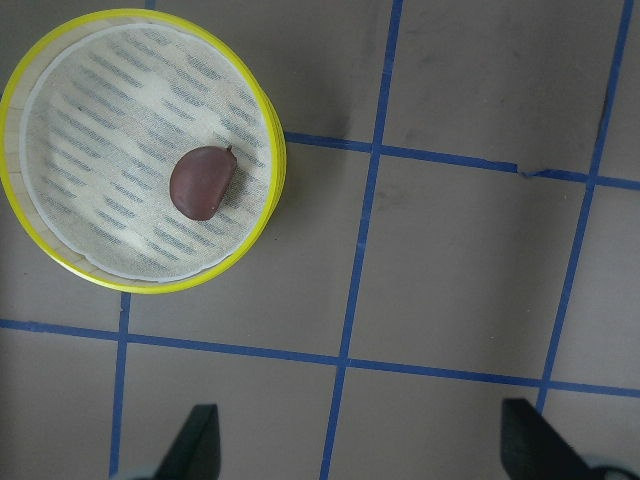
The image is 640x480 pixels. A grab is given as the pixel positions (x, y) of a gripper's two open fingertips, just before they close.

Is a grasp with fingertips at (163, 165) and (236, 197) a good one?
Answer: Yes

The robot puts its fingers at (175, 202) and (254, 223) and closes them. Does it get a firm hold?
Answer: No

